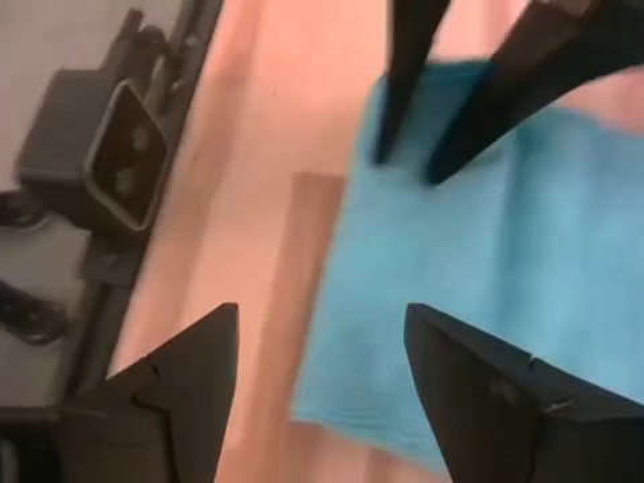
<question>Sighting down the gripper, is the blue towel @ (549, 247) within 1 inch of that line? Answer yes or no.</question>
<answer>No.</answer>
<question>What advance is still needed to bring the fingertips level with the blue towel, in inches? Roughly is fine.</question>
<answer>2</answer>
